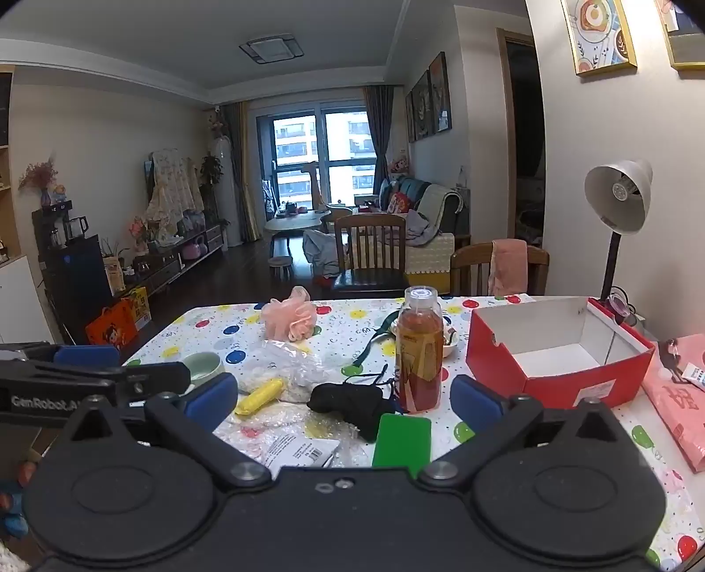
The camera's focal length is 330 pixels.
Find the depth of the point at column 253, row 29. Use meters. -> 2.25 m, roughly.
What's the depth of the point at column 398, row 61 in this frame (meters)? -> 2.97 m.
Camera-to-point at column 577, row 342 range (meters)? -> 0.57 m or so.
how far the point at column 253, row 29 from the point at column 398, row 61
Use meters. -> Roughly 1.65 m in a straight line.
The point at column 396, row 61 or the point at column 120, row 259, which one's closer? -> The point at column 120, row 259 is closer.
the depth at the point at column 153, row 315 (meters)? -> About 2.73 m from the camera.
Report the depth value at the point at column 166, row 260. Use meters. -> About 3.14 m from the camera.
